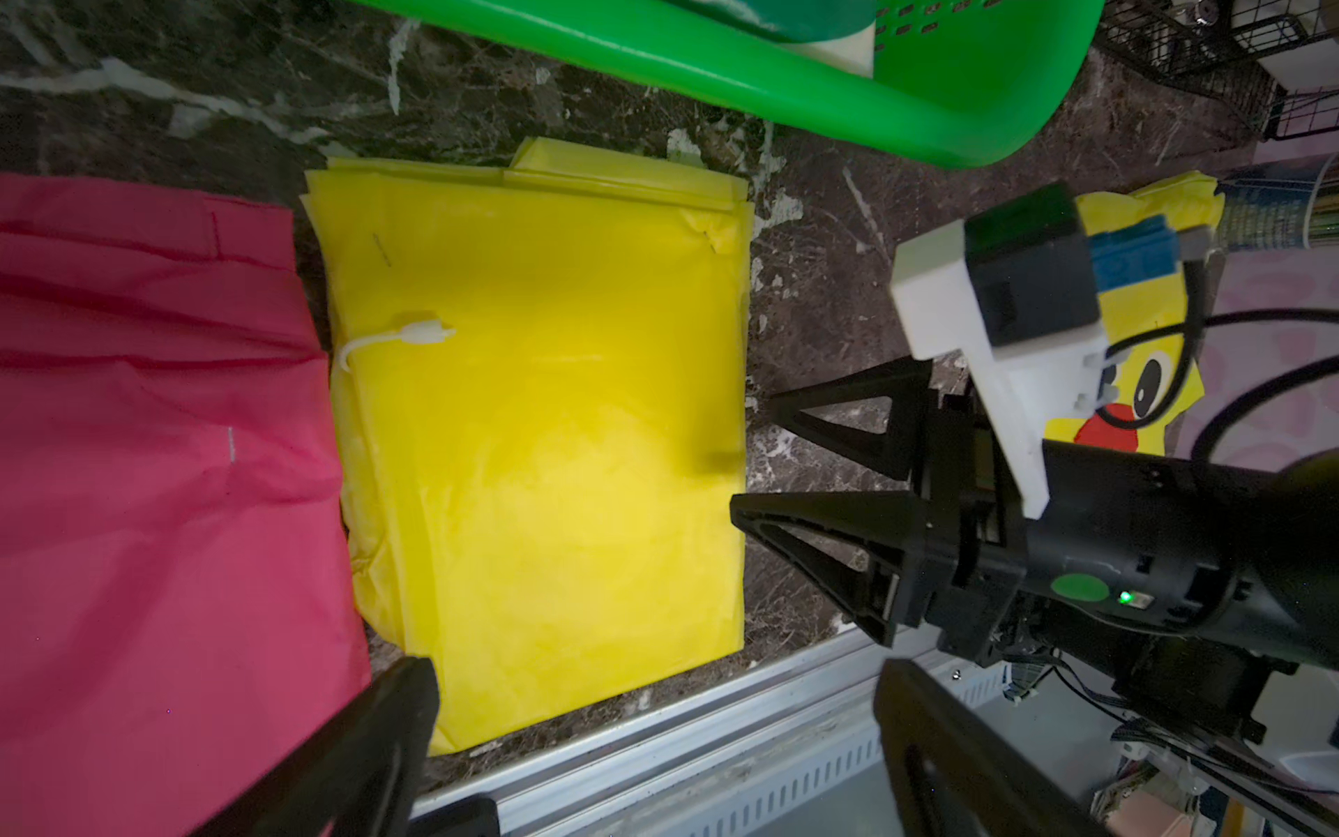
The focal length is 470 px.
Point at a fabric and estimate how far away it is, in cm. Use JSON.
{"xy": [541, 443], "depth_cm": 20.2}
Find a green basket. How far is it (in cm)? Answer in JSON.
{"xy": [973, 62], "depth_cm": 18.7}
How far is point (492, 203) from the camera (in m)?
0.177
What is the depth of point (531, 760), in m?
0.251
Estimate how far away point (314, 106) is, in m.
0.160
